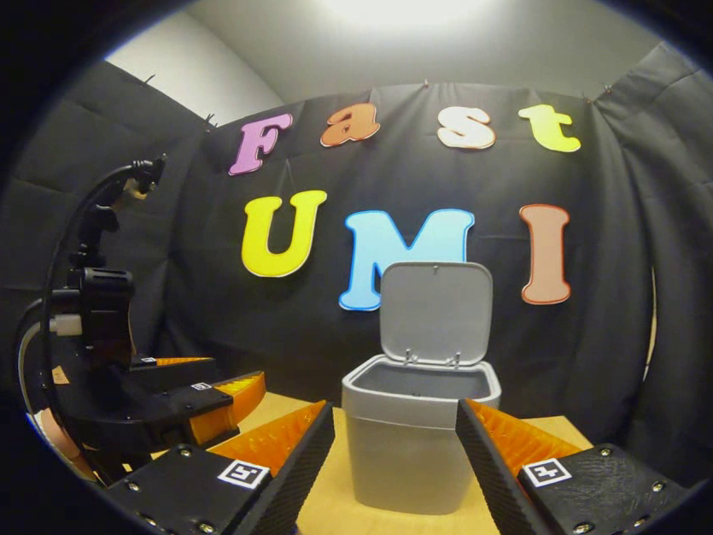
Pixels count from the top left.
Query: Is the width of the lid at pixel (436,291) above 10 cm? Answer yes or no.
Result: yes
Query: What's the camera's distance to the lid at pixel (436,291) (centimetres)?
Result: 45.0 cm
